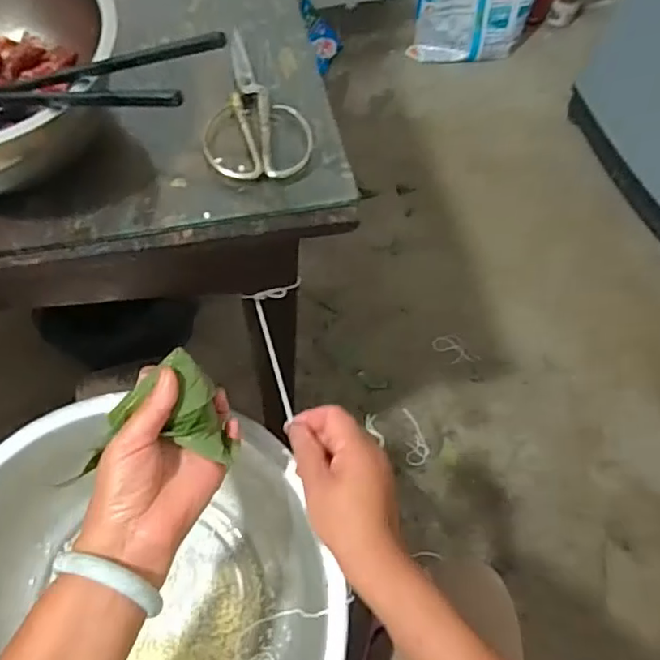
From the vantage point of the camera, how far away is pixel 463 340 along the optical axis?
4.285 feet

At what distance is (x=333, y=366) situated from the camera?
1245 mm

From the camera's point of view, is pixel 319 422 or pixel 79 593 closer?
pixel 79 593

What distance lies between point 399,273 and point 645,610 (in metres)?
0.78

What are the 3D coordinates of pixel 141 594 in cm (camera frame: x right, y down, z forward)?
(-11.5, 16.1, 34.6)

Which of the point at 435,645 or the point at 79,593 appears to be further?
the point at 435,645

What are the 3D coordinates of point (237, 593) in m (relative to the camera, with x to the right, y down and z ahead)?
(-0.092, 0.260, 0.570)

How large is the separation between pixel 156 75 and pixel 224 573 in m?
0.46

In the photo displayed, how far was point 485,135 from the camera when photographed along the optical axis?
1560 mm

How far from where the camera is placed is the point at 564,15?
1727 millimetres

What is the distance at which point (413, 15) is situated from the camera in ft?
5.10

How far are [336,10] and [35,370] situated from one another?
4.029 ft

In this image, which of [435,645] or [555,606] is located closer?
[435,645]

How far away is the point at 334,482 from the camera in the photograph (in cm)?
43.3

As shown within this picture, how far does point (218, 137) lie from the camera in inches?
16.64

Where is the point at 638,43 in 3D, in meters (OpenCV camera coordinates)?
(0.671, -0.628, 1.342)

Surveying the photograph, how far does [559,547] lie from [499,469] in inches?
6.55

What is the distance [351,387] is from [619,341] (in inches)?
25.88

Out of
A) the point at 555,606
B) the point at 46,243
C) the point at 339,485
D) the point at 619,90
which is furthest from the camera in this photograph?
the point at 619,90

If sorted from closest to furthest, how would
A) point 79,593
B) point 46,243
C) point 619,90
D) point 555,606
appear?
point 79,593 < point 46,243 < point 555,606 < point 619,90

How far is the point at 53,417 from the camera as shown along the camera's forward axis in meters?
0.53

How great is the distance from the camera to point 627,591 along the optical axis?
107.8cm

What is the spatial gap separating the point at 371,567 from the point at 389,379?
825mm
